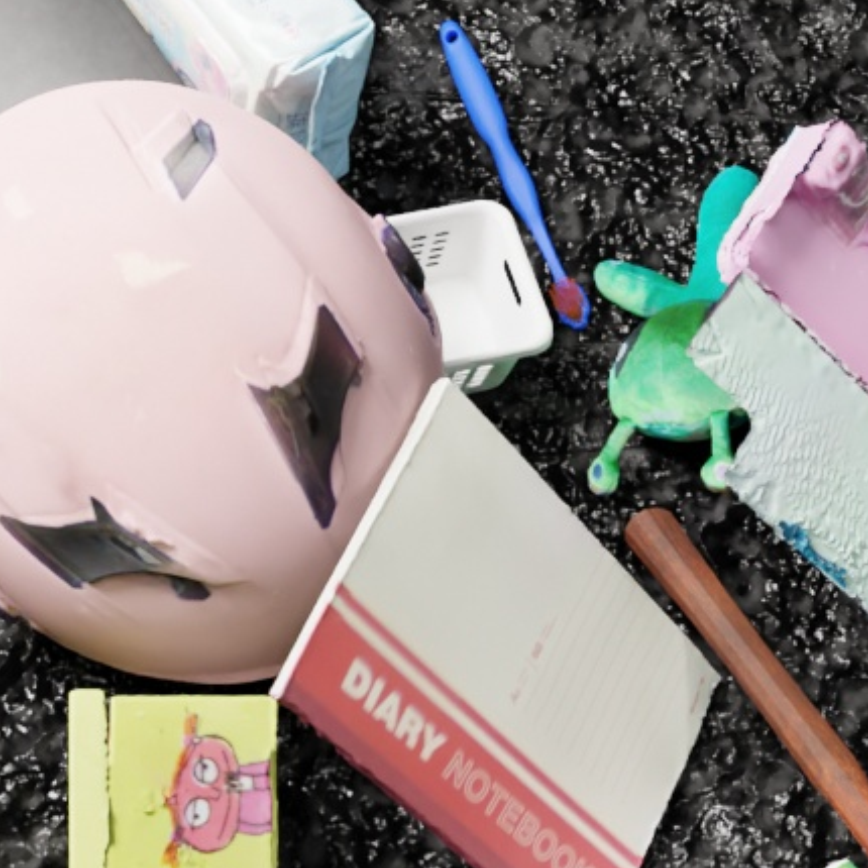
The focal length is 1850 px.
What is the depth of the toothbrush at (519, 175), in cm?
91.1
